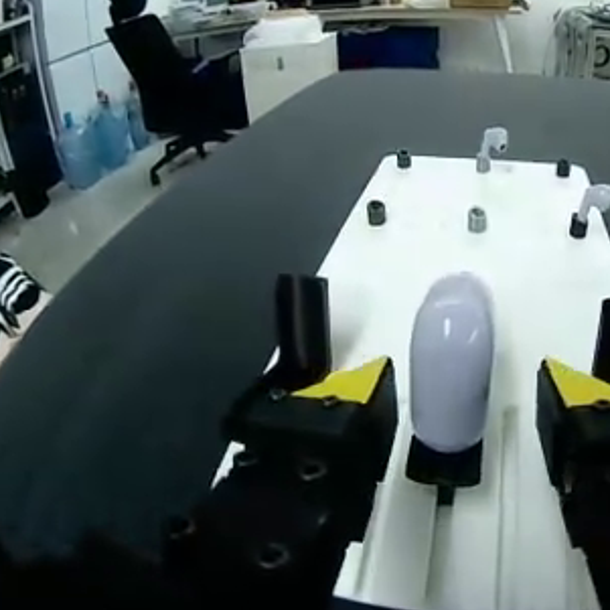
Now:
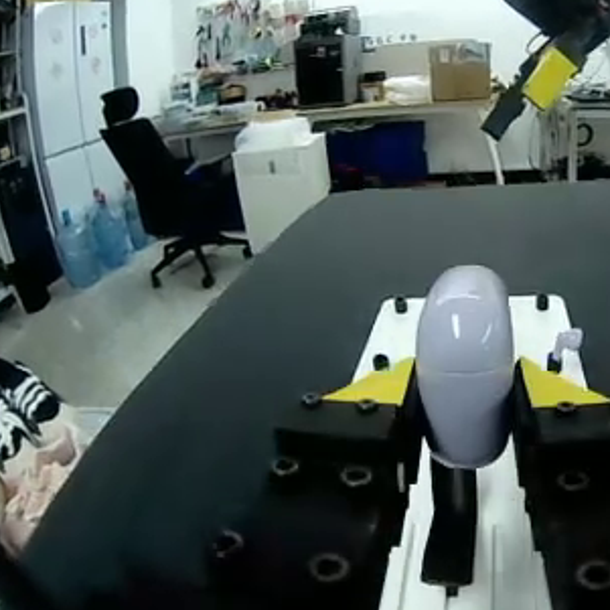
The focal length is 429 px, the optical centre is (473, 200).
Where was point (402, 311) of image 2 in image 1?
[404, 168]
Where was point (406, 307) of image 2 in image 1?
[409, 164]
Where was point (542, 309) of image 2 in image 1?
[562, 176]
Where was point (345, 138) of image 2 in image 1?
[357, 40]
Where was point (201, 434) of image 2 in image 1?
[159, 298]
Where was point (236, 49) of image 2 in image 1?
out of view
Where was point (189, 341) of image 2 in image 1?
[165, 204]
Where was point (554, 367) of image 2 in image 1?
[571, 240]
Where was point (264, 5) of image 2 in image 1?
out of view
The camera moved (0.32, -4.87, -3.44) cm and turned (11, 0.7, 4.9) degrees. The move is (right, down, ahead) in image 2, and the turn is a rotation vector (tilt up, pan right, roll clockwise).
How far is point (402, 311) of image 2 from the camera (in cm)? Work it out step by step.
Same point in image 1: (404, 168)
Lens distortion: small
With the camera's turn undone = (404, 168) rotated by (-11, -0.7, -4.9) degrees = (399, 257)
Shift in y = 257 − 311 = -54 px
Pixels from centre = 257 − 200 = 57 px
Depth = (focal length × move down − pixels from centre × move ahead) ÷ shift = (429 × (-4.87) − 57 × (-3.44)) ÷ (-54) = (-2089.23 − (-196.08)) ÷ (-54) = -1893.15 ÷ (-54) = 35.1 cm
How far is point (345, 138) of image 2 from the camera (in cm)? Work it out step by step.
Same point in image 1: (357, 40)
Lens distortion: too large to triangulate
Depth ≈ 273.4 cm
